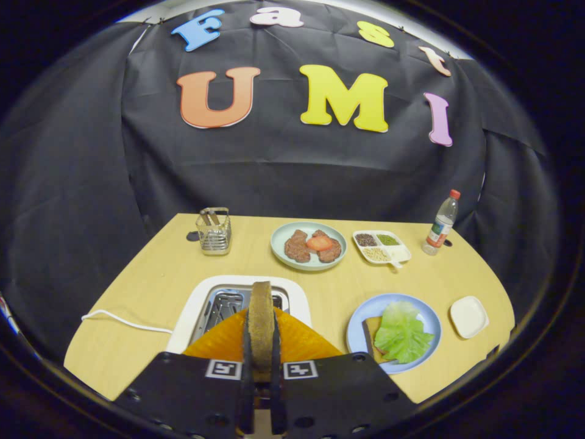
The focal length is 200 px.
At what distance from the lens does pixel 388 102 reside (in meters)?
0.59

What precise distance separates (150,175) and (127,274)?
1.655ft

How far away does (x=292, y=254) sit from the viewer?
18.82 inches

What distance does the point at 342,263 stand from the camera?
1.564 feet

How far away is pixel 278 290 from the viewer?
0.19 metres

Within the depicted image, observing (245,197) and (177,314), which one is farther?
(245,197)

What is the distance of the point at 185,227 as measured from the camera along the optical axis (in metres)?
0.58

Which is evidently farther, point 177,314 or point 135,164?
point 135,164

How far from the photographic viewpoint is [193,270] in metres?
0.39

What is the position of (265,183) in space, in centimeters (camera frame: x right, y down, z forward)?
(-10.0, -15.4, 72.3)

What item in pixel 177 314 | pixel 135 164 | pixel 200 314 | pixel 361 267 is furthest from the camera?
pixel 135 164

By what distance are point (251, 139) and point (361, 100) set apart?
0.47 meters

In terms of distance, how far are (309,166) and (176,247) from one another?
1.804 ft

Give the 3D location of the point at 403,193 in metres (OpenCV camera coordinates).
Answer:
(0.509, -0.136, 0.782)

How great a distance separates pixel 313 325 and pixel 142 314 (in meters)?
0.32

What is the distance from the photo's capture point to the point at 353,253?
51.8 cm

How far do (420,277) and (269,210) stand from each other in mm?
604

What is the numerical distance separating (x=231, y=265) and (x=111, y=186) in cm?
59.0

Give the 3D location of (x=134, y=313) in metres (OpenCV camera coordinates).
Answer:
(-0.288, 0.203, 0.231)

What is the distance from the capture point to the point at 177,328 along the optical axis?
11.8 cm

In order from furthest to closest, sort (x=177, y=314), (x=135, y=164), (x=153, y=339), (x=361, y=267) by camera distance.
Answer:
(x=135, y=164)
(x=361, y=267)
(x=177, y=314)
(x=153, y=339)

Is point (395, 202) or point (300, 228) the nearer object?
point (300, 228)

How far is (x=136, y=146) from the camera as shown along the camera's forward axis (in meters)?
0.54
